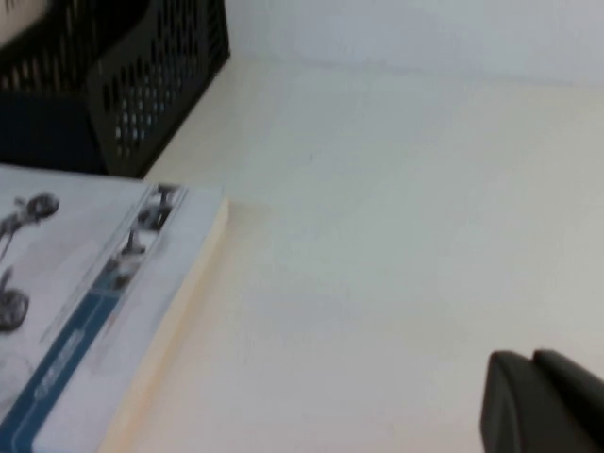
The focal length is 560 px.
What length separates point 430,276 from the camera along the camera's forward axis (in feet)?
1.220

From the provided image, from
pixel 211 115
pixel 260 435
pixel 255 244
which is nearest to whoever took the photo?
pixel 260 435

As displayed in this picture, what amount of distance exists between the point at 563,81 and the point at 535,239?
22.2cm

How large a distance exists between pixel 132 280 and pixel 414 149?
263 millimetres

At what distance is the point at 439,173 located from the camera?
0.456 m

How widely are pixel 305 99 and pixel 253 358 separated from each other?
30.5 centimetres

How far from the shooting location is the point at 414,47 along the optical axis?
555 mm

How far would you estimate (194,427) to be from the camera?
296 mm

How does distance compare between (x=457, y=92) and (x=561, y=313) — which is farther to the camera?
(x=457, y=92)

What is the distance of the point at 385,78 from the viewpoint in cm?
57.3

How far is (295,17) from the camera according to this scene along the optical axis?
56.9 centimetres

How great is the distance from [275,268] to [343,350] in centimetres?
8.1

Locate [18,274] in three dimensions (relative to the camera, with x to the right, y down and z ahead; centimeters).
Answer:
(-16.9, 2.0, 34.7)

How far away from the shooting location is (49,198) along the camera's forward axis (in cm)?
39.8

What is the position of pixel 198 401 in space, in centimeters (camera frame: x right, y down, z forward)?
(-5.3, 8.7, 30.8)

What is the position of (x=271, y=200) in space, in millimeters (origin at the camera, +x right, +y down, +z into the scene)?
(-20, -32, 438)

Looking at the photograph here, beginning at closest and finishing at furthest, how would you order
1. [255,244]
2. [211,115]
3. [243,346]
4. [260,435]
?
[260,435] → [243,346] → [255,244] → [211,115]

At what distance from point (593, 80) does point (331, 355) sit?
1.271 feet

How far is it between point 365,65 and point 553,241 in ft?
0.924

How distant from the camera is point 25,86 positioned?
453 millimetres

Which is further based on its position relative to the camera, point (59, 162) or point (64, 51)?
point (64, 51)

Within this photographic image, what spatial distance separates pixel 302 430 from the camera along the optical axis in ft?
0.961

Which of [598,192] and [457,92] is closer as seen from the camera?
[598,192]
